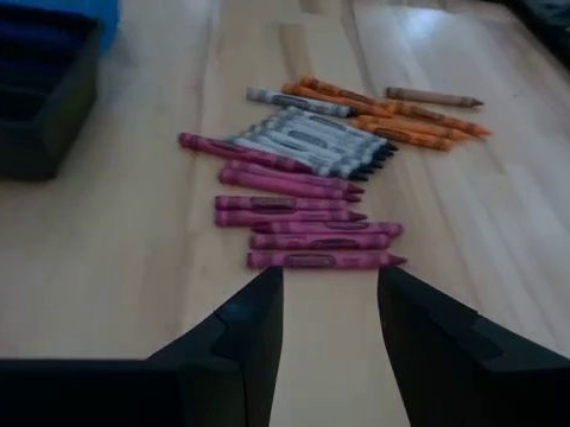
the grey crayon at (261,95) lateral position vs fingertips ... left: 3.6 cm
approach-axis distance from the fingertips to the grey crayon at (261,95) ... 21.8 cm
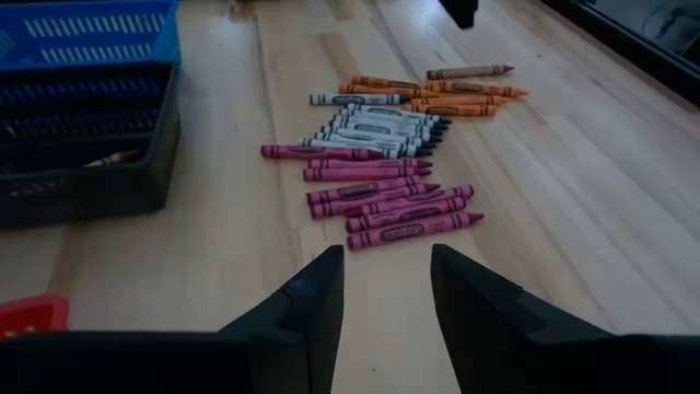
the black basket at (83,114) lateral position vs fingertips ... left: 21.3 cm
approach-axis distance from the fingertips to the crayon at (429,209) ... 11.7 cm
